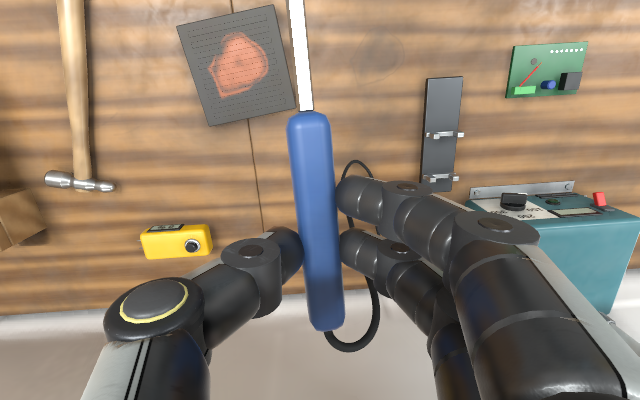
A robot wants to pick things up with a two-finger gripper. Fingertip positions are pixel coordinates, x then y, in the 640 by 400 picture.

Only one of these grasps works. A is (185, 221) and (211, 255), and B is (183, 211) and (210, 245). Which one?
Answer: A

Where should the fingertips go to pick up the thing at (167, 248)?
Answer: [[173, 220], [183, 257]]

